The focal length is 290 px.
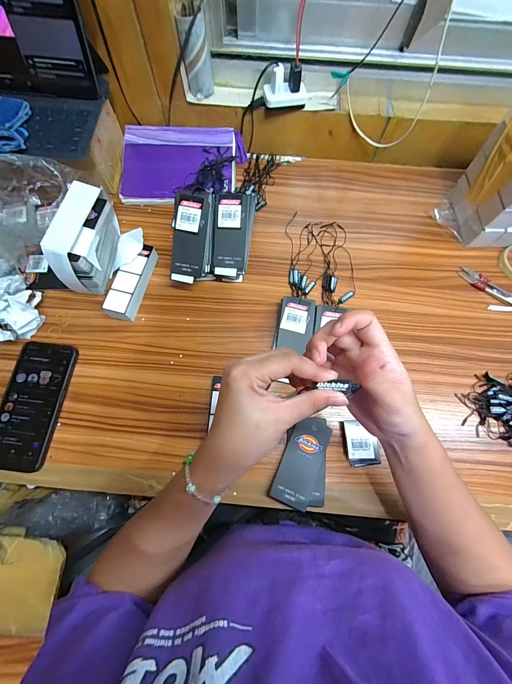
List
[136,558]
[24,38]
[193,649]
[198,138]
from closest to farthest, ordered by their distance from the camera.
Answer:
1. [193,649]
2. [136,558]
3. [24,38]
4. [198,138]

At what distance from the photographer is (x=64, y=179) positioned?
0.403 m

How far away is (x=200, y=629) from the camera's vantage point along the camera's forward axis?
19.7 cm

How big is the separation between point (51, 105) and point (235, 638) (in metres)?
0.684

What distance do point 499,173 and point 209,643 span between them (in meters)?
0.636

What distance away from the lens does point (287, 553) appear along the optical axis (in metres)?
0.269

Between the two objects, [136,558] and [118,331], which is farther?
[118,331]

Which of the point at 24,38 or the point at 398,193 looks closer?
the point at 24,38

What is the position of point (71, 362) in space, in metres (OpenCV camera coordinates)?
(-0.270, 0.030, 0.419)

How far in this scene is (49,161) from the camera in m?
0.383

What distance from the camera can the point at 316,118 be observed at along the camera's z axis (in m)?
0.520

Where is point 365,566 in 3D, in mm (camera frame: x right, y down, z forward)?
(96, 198, 253)

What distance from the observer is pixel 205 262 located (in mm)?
441

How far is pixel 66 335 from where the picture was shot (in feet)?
1.438

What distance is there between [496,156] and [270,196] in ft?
1.137

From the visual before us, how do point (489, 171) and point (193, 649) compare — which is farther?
point (489, 171)

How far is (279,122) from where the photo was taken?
0.524 meters

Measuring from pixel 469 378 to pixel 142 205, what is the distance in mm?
609

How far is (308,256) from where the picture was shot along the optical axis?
1.606ft

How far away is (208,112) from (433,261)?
18.84 inches

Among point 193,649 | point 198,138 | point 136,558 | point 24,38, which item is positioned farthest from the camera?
point 198,138

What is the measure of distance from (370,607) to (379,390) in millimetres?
167

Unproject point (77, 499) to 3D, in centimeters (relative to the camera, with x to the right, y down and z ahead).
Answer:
(-31.8, 28.0, 51.0)
